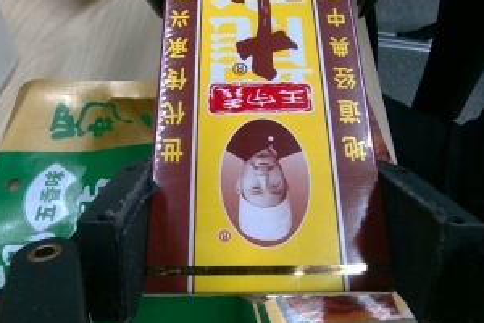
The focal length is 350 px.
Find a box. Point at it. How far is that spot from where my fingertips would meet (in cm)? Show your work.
Where the fingertips would meet: pixel (262, 181), depth ≈ 11.2 cm
Box: pixel (267, 223), depth ≈ 8.5 cm
Forward = object depth - fingertip depth = 8.5 - 11.2 = -2.7 cm
Right of the fingertips ≈ -0.2 cm
Down from the fingertips ≈ 0.9 cm
Total distance = sqrt(forward^2 + right^2 + down^2) = sqrt((-2.7)^2 + (-0.2)^2 + 0.9^2) = 2.9 cm
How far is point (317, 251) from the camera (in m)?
0.08
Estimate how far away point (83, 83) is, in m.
0.23
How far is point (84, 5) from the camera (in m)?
0.29
